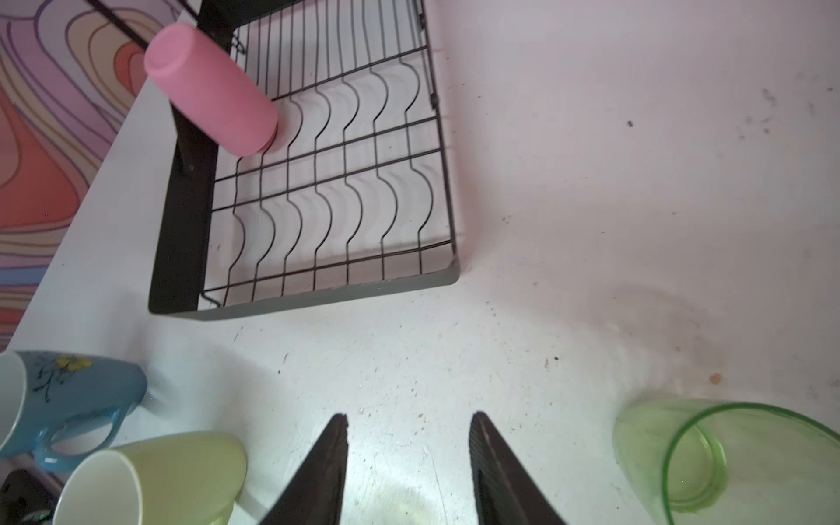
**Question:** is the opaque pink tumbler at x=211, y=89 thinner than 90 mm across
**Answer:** yes

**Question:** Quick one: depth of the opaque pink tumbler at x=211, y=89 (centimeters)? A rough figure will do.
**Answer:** 28 cm

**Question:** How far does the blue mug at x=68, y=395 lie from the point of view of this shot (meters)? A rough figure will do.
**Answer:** 0.27 m

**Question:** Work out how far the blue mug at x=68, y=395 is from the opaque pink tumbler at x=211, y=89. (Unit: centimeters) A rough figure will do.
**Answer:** 30 cm

